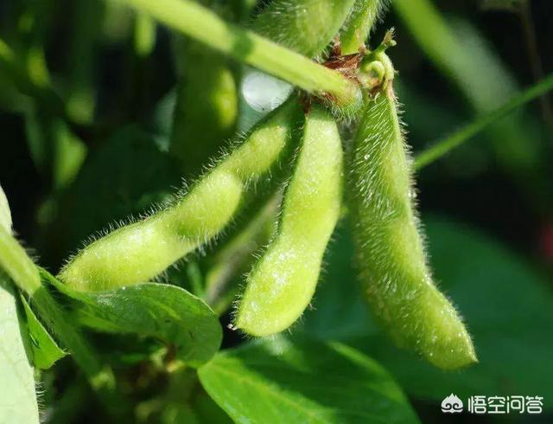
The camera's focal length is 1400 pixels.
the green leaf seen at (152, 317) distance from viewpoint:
24.8 cm
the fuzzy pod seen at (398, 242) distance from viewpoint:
25.2 cm
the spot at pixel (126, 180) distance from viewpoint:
28.8 cm
